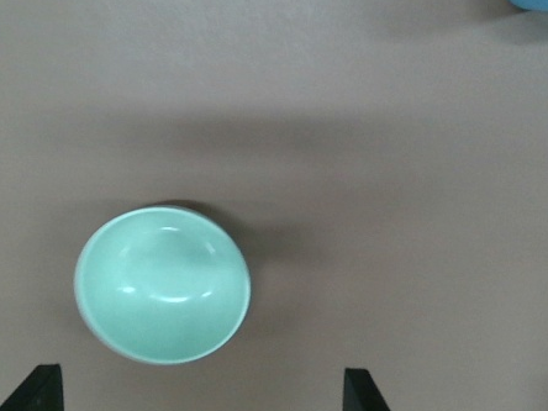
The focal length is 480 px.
Suppose the pale green bowl located at x=164, y=284 moved straight down the image without any sideways drift. Would it end up in the right half of the frame? Answer: no
Rotating the image by a full turn, which half holds the pale green bowl located at x=164, y=284, left or right? Answer: left
